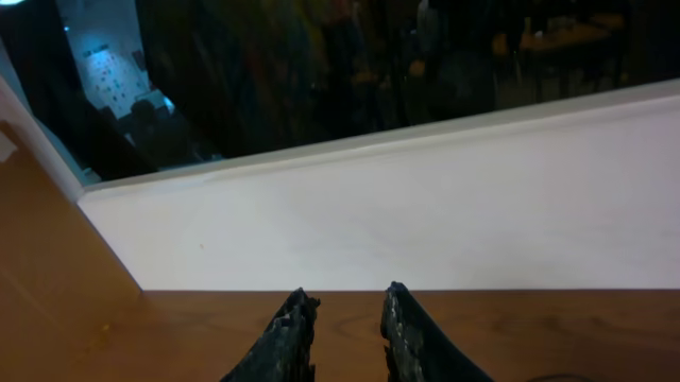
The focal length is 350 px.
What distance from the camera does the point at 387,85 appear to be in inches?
25.48

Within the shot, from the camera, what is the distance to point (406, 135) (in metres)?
0.628

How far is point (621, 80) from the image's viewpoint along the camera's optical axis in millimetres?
546

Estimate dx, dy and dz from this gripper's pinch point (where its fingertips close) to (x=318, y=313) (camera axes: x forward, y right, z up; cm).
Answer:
(72.1, -4.4, -26.0)

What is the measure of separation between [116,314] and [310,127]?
821 millimetres

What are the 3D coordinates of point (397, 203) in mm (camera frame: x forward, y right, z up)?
(678, 120, -27)

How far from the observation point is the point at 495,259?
2.264 feet

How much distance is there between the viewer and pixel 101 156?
925 millimetres

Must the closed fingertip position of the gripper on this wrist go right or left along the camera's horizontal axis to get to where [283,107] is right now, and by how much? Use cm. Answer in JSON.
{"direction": "left", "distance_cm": 11.1}

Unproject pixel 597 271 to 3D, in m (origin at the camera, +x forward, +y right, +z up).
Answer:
(0.647, 0.494, -0.155)

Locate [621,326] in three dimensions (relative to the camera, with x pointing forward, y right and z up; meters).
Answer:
(0.597, 0.497, -0.240)

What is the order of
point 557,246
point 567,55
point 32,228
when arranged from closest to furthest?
1. point 567,55
2. point 557,246
3. point 32,228

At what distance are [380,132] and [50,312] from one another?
3.040 feet

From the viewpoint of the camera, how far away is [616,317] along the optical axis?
611 millimetres

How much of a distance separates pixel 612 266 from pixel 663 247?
8.0 centimetres

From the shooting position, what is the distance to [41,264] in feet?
2.794

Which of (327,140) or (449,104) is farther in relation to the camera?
(327,140)

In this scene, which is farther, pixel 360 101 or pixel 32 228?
pixel 32 228

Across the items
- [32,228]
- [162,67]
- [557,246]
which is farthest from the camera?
[32,228]

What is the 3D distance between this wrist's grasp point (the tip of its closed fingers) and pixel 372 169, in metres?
0.567

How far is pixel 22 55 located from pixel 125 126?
281 millimetres

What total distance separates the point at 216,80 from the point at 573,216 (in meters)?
0.737

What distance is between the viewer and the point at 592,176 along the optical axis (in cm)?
55.8

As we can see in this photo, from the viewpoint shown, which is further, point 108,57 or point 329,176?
point 108,57

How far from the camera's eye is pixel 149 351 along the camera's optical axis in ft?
2.834

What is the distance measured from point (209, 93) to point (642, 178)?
0.809 metres

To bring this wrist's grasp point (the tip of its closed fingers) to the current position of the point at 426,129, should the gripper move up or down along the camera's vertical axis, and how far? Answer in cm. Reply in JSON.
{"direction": "up", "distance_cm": 14.2}
